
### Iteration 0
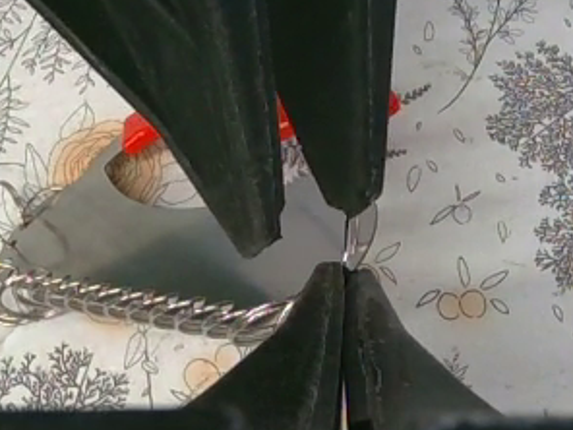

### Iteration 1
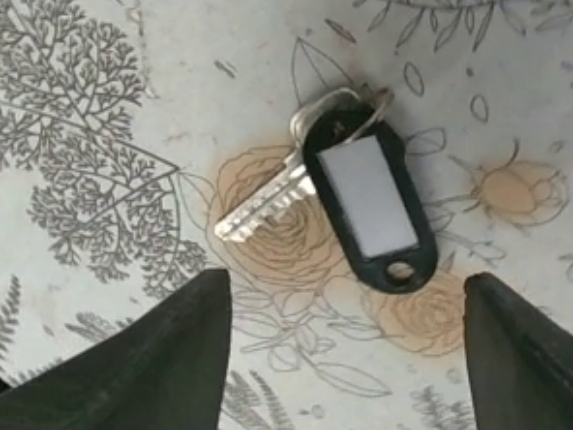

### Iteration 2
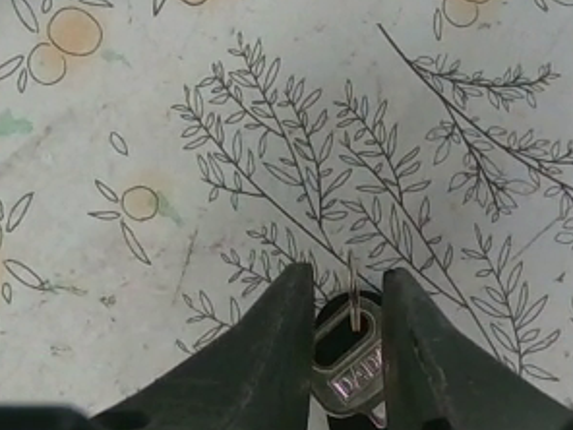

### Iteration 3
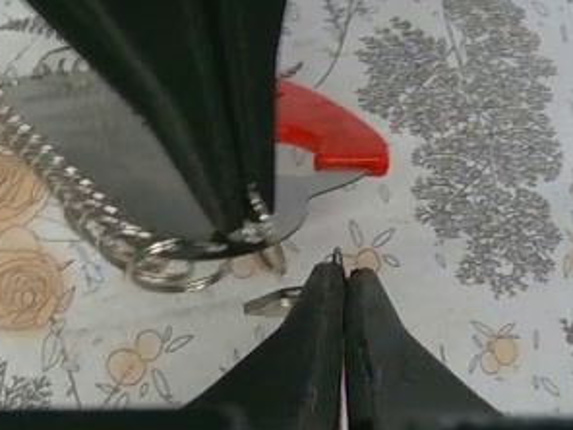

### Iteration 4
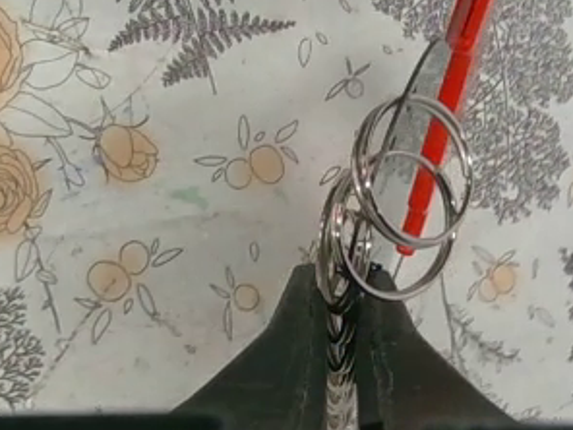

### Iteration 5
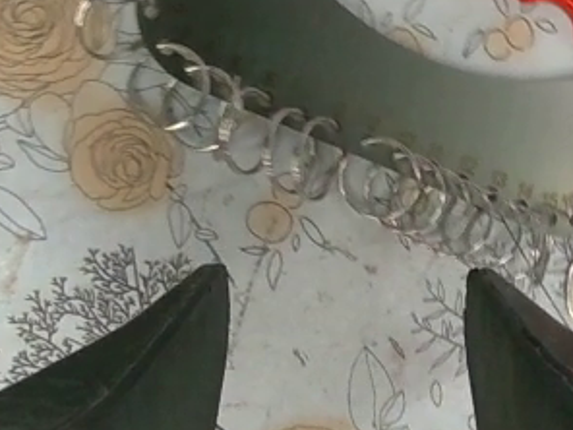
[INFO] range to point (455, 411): 222 mm
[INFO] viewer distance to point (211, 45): 198 mm
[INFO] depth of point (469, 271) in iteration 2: 171 mm
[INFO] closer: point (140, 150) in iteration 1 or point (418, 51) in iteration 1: Point (418, 51) in iteration 1
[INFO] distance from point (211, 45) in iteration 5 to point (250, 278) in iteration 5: 63 mm
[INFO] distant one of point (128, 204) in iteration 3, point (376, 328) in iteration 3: Point (128, 204) in iteration 3
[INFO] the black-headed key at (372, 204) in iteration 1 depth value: 173 mm
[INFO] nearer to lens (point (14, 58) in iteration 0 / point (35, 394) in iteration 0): Point (35, 394) in iteration 0
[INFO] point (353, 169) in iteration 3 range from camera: 196 mm
